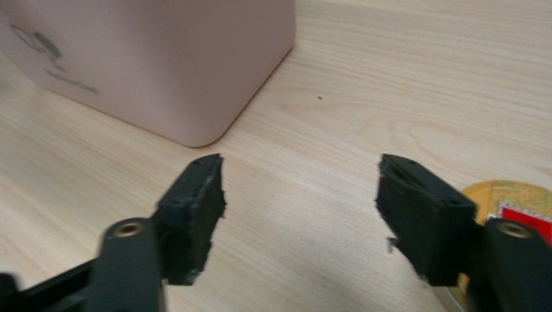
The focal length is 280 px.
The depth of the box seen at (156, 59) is 13.7 centimeters.
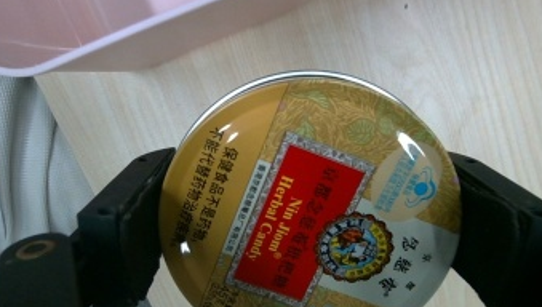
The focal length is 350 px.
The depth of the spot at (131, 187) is 7.1 centimeters.
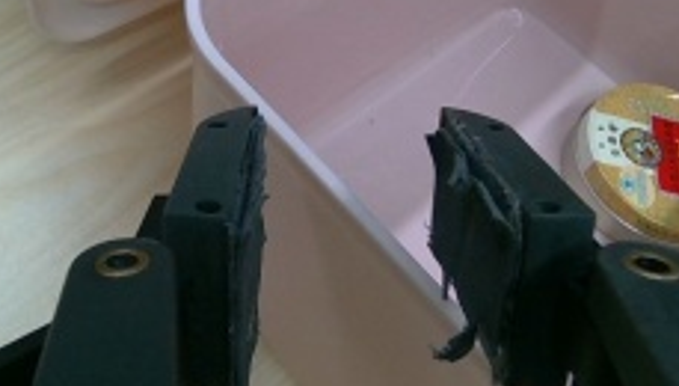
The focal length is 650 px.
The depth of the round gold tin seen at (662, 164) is 26.1 centimeters.
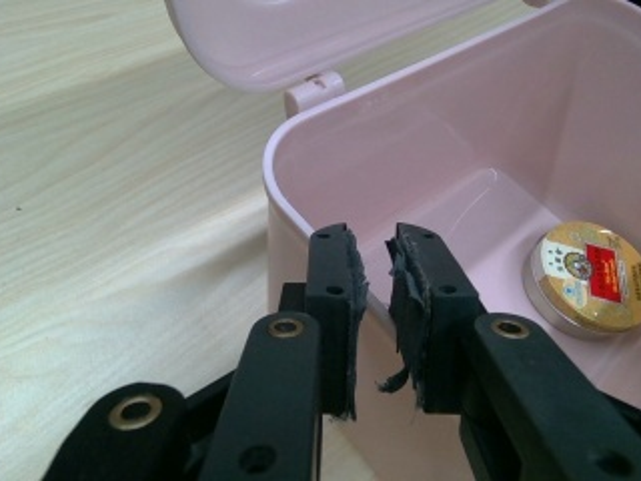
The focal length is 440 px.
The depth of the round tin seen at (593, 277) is 24.1 centimeters.
